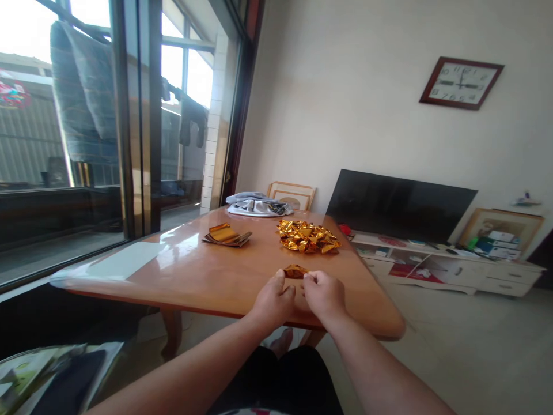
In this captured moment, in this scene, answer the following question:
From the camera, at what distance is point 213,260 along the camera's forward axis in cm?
59.9

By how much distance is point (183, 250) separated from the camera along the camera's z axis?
0.63 m

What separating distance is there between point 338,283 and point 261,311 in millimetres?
155

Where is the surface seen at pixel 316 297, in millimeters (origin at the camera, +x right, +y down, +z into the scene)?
(74, 220, 325)

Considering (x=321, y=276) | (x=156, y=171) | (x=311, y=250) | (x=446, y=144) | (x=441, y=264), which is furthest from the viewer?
(x=441, y=264)

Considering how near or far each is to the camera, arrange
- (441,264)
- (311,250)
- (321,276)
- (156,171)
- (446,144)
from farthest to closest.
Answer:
(441,264), (446,144), (156,171), (311,250), (321,276)

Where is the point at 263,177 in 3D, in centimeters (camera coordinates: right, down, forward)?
(-12.8, -41.6, 193.8)

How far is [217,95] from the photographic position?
4.779 ft

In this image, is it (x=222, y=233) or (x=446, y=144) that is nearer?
(x=222, y=233)

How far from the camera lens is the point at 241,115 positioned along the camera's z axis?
60.94 inches

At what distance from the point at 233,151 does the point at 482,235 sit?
287.0cm

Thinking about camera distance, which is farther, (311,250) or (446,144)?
(446,144)

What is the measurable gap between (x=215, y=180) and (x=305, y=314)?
64.11 inches

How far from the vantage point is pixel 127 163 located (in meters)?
0.89

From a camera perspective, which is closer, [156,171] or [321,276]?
[321,276]

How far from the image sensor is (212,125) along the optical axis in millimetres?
1642

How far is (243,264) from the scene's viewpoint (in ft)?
1.90

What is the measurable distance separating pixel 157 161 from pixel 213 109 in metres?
1.05

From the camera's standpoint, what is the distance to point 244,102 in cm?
150.5

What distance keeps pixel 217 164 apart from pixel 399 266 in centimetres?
222.1

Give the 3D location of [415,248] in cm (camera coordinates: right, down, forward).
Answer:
(125.8, 49.3, 155.0)

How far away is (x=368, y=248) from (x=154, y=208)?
5.828ft

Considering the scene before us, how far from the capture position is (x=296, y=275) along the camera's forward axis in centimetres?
42.1
